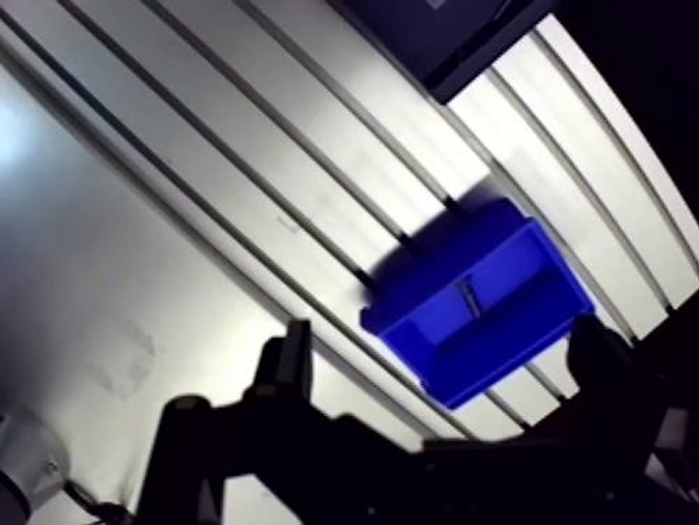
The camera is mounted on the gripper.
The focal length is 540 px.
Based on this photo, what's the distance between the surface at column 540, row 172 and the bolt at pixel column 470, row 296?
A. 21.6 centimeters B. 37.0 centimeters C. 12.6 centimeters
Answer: C
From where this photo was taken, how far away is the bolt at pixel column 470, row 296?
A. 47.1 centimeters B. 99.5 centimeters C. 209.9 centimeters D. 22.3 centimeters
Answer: A
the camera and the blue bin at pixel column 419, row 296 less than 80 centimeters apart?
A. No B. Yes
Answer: B
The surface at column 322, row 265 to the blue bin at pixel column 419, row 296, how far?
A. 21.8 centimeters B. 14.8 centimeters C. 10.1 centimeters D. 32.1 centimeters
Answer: C
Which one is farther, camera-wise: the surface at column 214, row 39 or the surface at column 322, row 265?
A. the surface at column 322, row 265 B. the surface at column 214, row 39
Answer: A
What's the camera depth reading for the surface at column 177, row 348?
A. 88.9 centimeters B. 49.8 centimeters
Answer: B
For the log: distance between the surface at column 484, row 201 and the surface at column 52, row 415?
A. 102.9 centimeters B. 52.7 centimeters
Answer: B
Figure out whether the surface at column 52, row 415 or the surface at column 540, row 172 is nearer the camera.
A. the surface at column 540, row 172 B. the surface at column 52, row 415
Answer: A
